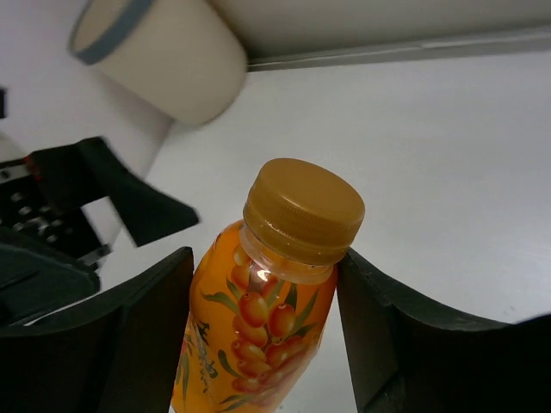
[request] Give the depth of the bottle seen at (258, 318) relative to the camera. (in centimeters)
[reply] The depth is 11.2 centimeters.
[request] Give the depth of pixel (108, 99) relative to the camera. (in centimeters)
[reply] The depth is 69.9 centimeters.
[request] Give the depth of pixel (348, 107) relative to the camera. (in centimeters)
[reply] The depth is 50.9 centimeters.
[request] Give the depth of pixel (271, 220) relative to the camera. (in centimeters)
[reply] The depth is 10.9 centimeters.
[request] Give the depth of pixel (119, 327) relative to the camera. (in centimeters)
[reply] The depth is 7.9 centimeters.
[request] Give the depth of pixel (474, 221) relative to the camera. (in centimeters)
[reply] The depth is 35.4 centimeters.
